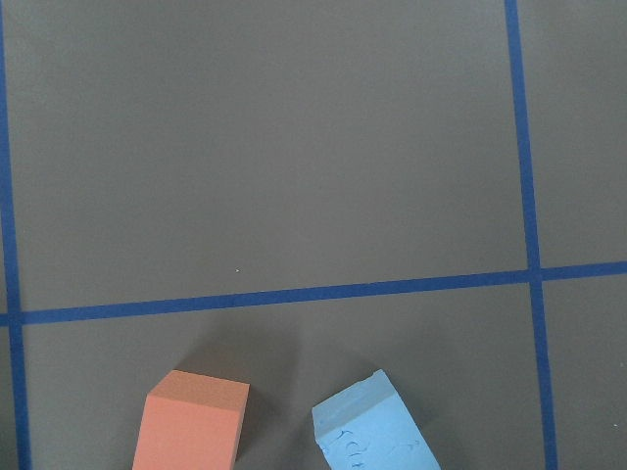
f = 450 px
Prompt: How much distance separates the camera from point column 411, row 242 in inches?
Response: Maybe 14.0in.

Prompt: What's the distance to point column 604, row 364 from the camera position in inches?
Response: 14.2in or so.

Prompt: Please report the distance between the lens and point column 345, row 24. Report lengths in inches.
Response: It's roughly 14.0in from the lens.

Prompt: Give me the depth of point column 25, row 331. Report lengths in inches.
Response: About 13.4in from the camera.

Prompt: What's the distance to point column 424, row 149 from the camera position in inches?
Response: It's about 14.0in away.

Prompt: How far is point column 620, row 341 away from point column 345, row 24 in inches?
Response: It's about 13.1in.

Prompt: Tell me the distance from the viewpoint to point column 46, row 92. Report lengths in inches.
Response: Looks like 13.5in.

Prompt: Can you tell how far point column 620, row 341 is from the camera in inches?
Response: 14.2in.

